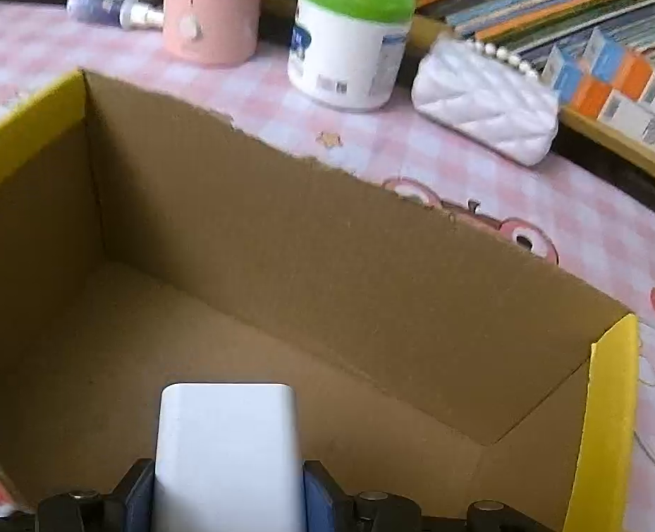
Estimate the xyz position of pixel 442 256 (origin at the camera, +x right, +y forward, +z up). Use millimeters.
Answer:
(42, 190, 4)

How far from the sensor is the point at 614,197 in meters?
0.462

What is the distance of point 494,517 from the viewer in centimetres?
8.3

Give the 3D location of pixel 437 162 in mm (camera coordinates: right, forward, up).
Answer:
(89, 412, 83)

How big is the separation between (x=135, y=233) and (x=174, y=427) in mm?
146

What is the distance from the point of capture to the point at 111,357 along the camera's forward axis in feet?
0.786

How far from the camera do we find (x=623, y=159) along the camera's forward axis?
48.9 cm

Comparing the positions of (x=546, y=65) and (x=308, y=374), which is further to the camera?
(x=546, y=65)

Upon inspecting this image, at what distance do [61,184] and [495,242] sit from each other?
0.180 m

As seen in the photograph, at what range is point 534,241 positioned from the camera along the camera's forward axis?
0.379 meters

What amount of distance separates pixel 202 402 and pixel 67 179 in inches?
5.40

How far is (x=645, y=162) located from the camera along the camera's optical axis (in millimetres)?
470

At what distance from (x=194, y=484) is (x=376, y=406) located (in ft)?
0.492

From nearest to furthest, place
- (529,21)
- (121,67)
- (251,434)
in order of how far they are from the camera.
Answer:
(251,434) < (121,67) < (529,21)

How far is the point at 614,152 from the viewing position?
0.486 metres

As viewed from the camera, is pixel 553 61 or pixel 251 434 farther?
pixel 553 61

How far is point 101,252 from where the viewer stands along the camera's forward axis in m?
0.268
